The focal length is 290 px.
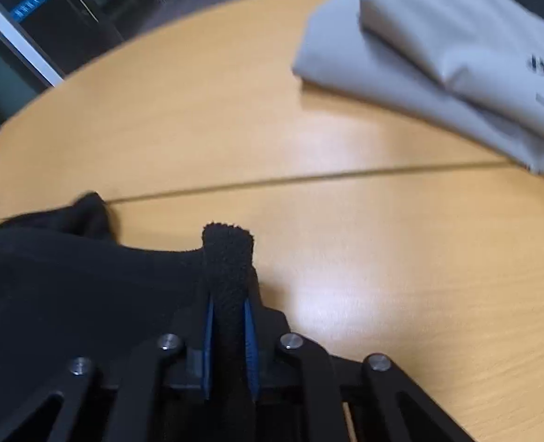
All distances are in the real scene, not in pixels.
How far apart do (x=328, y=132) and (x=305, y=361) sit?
0.143 metres

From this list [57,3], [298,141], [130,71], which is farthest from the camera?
[57,3]

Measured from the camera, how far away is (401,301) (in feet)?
0.390

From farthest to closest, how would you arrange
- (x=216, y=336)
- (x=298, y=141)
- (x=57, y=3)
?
1. (x=57, y=3)
2. (x=298, y=141)
3. (x=216, y=336)

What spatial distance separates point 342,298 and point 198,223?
94 mm

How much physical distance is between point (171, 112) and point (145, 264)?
148mm

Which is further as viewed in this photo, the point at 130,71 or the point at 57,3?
the point at 57,3

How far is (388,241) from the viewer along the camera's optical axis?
134 mm

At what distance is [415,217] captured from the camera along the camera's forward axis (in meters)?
0.134

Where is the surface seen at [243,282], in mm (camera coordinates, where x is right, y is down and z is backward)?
(-10, 22, -100)

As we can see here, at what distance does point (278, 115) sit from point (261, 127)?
16 mm

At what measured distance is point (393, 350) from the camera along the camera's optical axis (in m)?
0.110

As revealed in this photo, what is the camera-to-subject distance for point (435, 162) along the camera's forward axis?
0.475 ft

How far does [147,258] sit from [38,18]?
2677 millimetres

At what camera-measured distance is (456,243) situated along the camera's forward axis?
0.404ft

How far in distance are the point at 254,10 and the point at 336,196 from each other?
0.960 ft

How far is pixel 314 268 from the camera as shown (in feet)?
0.454

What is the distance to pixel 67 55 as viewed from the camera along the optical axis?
168.6cm

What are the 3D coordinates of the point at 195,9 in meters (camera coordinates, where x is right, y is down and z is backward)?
(-0.709, -2.251, -2.357)

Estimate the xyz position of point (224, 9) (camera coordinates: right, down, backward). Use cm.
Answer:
(-5.5, -30.3, -32.5)

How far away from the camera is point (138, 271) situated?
150 mm

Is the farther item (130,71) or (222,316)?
(130,71)
